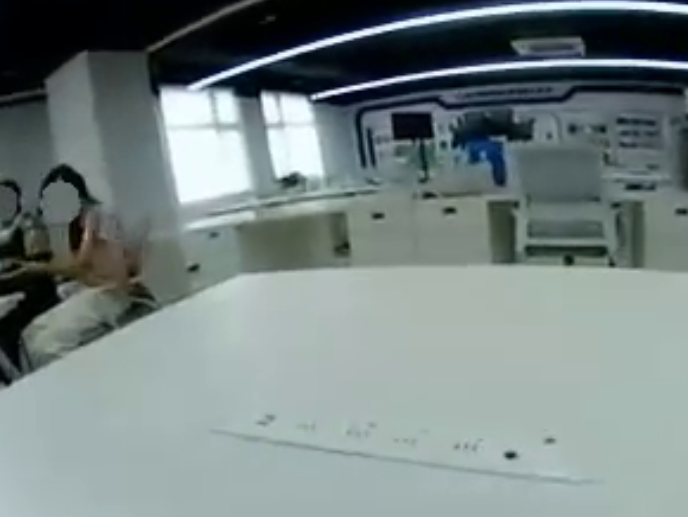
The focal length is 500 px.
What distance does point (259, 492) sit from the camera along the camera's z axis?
296 millimetres

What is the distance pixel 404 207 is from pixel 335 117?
461.4cm

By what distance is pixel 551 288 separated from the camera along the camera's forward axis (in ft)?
2.24

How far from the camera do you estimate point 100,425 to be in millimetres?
432

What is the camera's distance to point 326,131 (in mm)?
6815

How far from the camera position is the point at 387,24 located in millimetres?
4675

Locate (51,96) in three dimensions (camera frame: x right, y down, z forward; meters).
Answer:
(-2.720, -1.739, 4.053)

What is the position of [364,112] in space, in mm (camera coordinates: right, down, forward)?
(285, -2039, 6710)

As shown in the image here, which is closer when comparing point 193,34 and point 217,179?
point 193,34

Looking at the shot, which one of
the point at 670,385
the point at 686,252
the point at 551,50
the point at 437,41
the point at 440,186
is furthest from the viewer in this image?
the point at 437,41

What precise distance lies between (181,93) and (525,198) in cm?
474.5

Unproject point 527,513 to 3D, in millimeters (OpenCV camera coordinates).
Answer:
(106, 137, 238)

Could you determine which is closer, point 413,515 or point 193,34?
point 413,515

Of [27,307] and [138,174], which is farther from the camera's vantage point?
[138,174]

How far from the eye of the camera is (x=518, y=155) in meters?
2.23

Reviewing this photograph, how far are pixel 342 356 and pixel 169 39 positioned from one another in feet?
15.03

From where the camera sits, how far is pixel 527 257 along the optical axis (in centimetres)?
231.7

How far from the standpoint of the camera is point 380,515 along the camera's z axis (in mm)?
258

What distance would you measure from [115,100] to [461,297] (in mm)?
4327

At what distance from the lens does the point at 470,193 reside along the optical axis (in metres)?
2.50

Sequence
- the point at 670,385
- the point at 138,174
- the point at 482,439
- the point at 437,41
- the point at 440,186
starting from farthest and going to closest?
the point at 437,41 → the point at 138,174 → the point at 440,186 → the point at 670,385 → the point at 482,439

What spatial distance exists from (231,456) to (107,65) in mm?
4643
